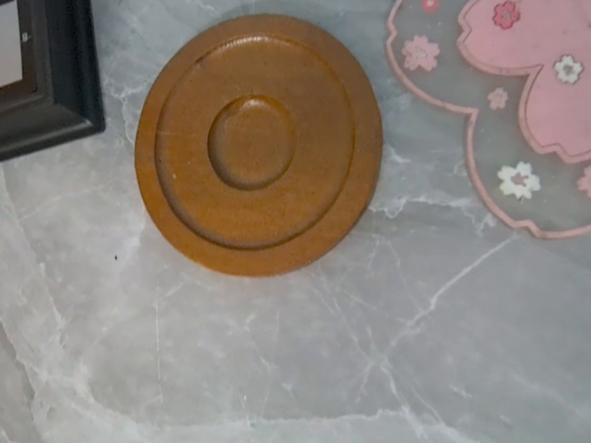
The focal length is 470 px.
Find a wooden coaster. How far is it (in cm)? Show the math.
Pixel: (259, 130)
Edge pixels: (258, 15), (258, 275)
Size in pixels = 275 - 15 = 260 px
Real size ≈ 10.8 cm
Distance = focal length · real size / size in pixels = 470 · 10.8 / 260 = 19.5 cm
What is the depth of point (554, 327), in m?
0.175
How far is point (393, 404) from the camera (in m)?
0.186
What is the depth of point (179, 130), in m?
0.213
